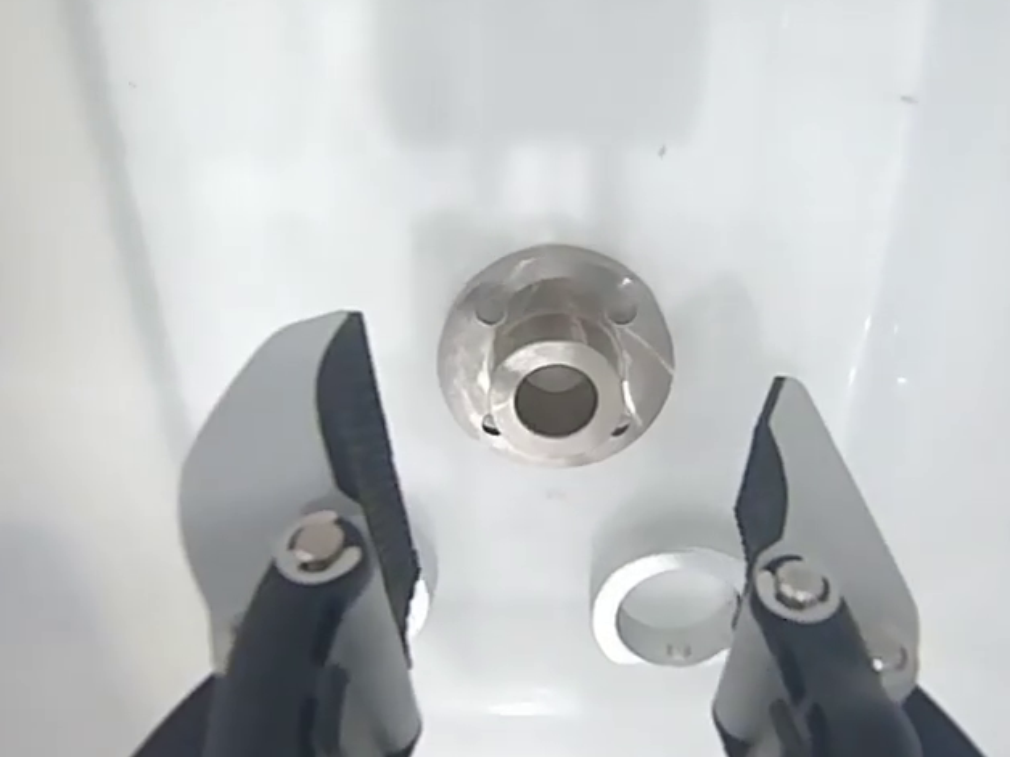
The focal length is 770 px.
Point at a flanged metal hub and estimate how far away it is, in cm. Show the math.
Pixel: (491, 328)
Edge pixels: (471, 280), (644, 431)
Size in pixels = √((644 − 471)² + (431 − 280)²) = 230 px
Physical size ≈ 5.4 cm
Depth = focal length × physical size / size in pixels = 770 × 5.4 / 230 = 18.1 cm
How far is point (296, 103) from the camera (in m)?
0.166
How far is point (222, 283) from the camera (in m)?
0.185
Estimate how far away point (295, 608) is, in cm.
8.6
